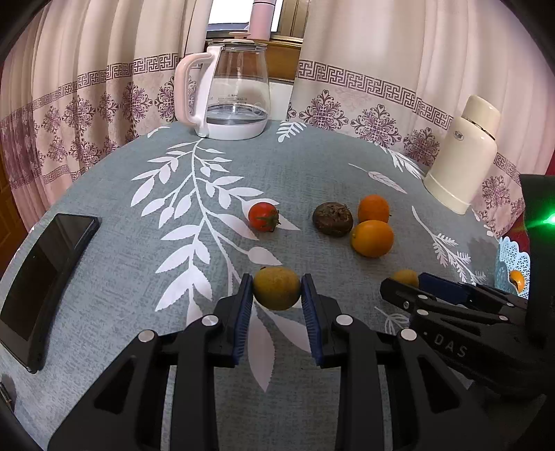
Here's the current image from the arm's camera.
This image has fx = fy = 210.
A laser rangefinder at the camera fires one pulse that strikes both the small tomato near (263, 213) and the green-brown round fruit near (276, 287). Does the reflection off the small tomato near (263, 213) come back later? Yes
Once the picture is rotated 180 degrees, which would have the smaller top-origin y pixel value, the small tomato near (263, 213) or the green-brown round fruit near (276, 287)? The green-brown round fruit
